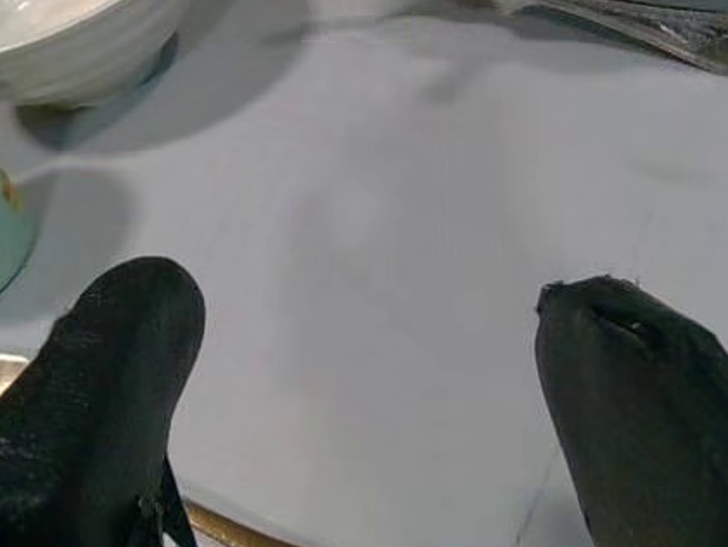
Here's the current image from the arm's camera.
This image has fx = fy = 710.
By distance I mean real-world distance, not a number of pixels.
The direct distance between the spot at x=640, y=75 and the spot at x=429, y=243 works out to four inches.
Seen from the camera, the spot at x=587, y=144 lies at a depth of ten inches.
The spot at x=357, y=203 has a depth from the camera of ten inches.
